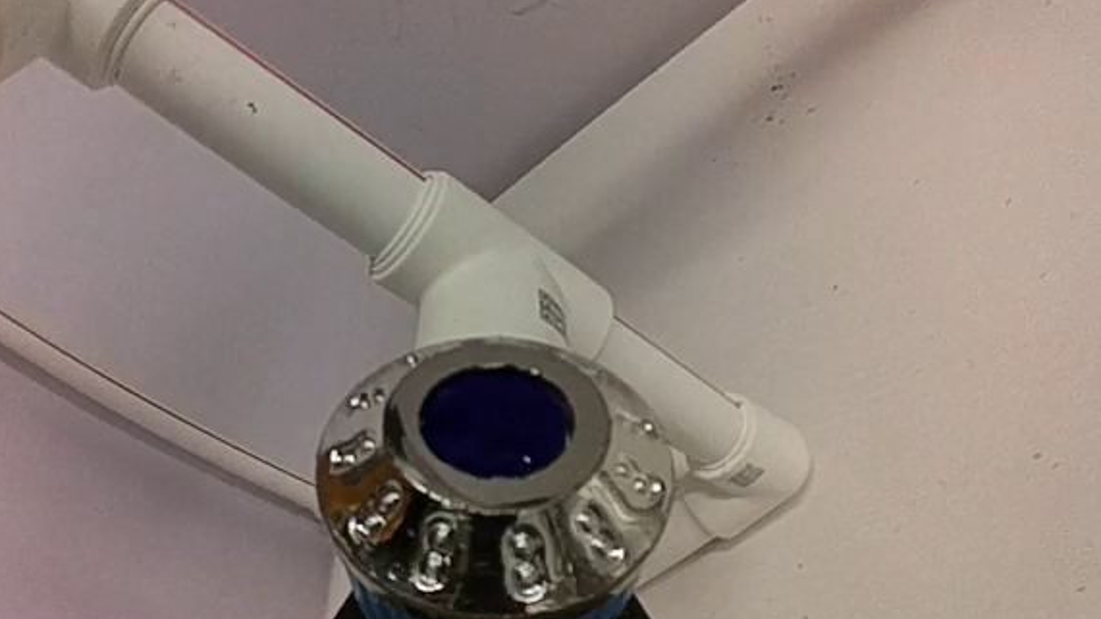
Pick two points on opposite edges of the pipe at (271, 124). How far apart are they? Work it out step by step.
Actual size ≈ 2.2 cm
Edge pixels: (241, 169), (296, 87)
Size in pixels = √((296 − 241)² + (169 − 87)²) = 99 px
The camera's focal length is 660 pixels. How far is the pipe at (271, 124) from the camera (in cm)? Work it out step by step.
Distance = focal length × actual size ÷ size in pixels = 660 × 2.2 ÷ 99 = 14.7 cm
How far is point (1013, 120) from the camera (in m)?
0.218
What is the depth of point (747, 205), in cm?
35.1
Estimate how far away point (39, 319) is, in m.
0.463
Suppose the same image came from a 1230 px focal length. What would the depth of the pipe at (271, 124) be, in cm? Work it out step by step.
Distance = focal length × actual size ÷ size in pixels = 1230 × 2.2 ÷ 99 = 27.3 cm
